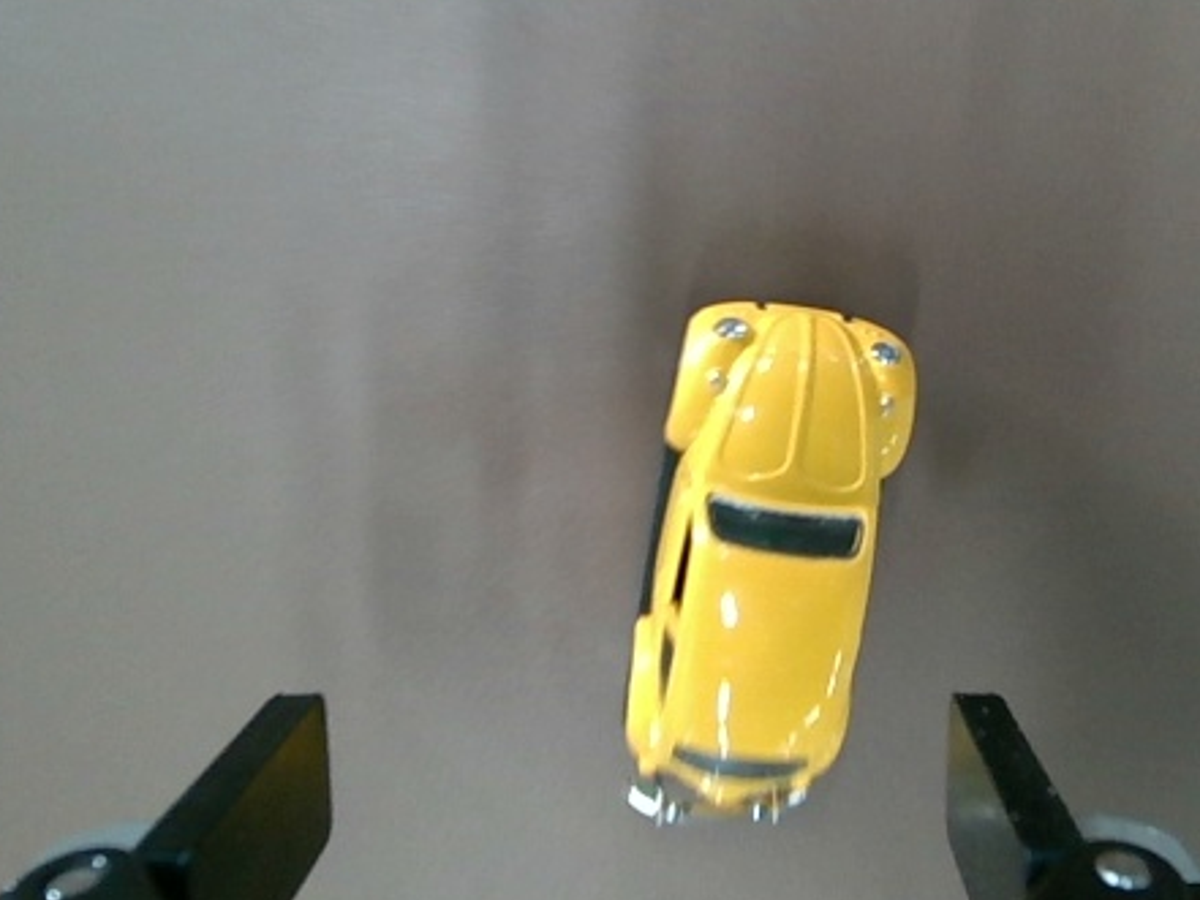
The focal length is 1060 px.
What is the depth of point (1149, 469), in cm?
23.0
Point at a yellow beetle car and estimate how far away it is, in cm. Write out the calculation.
Location: (793, 403)
Opposite edges: (704, 810), (814, 308)
Apparent span = sqrt((814 - 704)^2 + (810 - 308)^2) = 514 px
Actual span ≈ 10.2 cm
Distance from the camera = focal length * actual span / apparent span = 1060 * 10.2 / 514 = 21.0 cm
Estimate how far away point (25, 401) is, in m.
0.22
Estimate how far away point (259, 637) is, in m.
0.23
